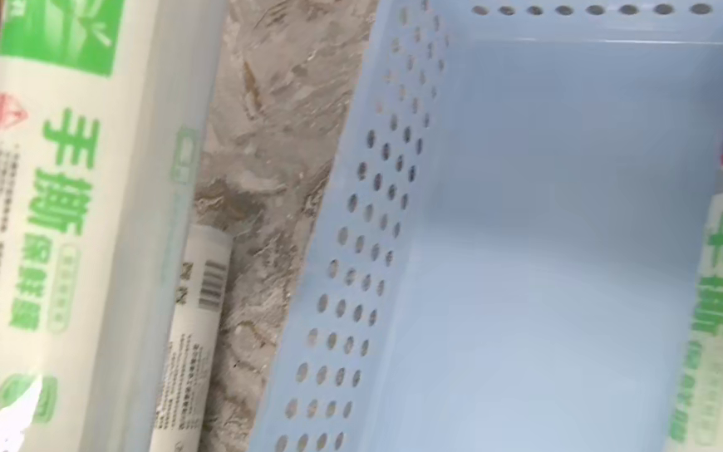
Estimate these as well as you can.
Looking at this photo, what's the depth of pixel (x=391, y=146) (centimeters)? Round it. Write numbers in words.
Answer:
Twenty-eight centimetres.
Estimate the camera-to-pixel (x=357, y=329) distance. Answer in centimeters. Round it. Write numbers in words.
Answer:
Twenty-eight centimetres.
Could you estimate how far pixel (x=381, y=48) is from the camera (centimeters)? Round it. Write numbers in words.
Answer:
Twenty-five centimetres.
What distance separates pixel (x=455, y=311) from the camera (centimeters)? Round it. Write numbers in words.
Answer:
Twenty-nine centimetres.
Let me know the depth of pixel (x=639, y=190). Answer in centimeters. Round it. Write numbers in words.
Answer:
Twenty-six centimetres.
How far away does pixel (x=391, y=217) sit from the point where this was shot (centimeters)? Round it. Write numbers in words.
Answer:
Twenty-nine centimetres.
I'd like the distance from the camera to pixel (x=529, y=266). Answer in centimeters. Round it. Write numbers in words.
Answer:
Twenty-eight centimetres.
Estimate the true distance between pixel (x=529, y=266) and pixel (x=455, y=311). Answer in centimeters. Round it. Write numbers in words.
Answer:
Four centimetres.
